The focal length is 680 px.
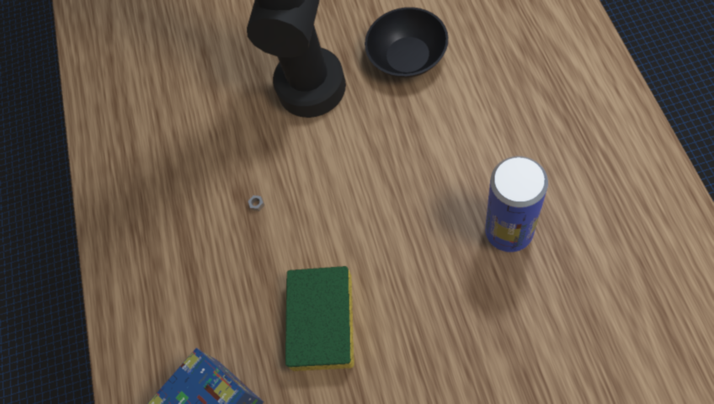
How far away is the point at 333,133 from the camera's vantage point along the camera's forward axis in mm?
834

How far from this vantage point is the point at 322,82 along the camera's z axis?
82.2cm

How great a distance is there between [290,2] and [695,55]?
1.28 metres

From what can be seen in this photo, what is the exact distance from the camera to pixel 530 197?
62.3 centimetres

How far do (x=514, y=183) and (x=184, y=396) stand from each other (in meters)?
0.38

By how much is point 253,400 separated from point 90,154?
40.1 cm

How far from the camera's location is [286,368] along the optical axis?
0.72 meters

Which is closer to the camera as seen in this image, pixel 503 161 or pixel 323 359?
pixel 503 161

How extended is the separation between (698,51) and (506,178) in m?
1.24

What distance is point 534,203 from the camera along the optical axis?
24.57 inches

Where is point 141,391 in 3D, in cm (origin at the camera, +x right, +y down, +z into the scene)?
(-23.4, 20.7, 73.6)

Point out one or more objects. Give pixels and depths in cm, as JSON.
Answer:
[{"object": "sponge", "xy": [319, 319], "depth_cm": 71.0}, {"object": "bowl", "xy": [407, 42], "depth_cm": 86.9}, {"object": "can", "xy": [514, 203], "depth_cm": 62.4}]

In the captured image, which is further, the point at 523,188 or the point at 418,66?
the point at 418,66

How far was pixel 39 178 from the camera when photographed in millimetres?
1722

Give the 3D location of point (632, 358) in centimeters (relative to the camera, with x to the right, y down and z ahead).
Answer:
(27.8, 15.8, 68.2)

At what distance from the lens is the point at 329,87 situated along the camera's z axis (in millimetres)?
820

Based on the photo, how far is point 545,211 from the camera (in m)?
0.76

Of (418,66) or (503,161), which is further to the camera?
(418,66)
